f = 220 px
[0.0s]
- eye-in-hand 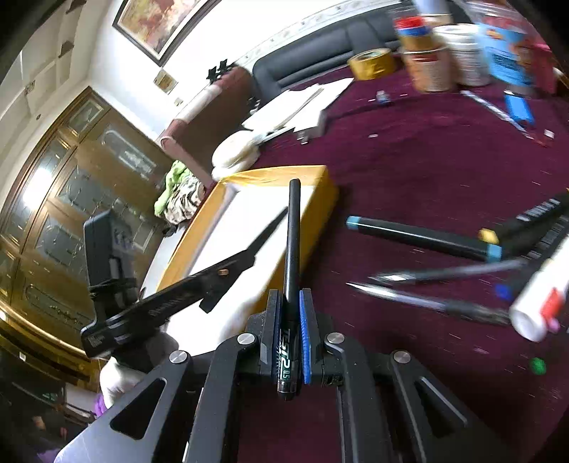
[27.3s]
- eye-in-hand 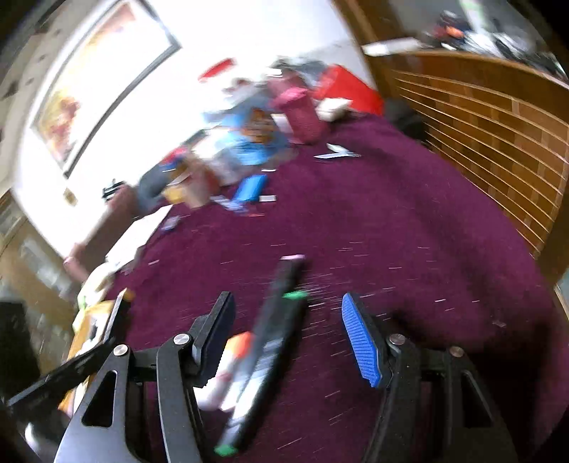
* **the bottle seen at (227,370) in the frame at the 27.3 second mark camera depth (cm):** 15
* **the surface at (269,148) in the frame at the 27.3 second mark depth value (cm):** 36
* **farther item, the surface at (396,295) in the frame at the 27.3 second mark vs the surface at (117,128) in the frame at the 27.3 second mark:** surface at (117,128) in the frame at the 27.3 second mark
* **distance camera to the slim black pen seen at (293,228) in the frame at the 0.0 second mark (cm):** 14
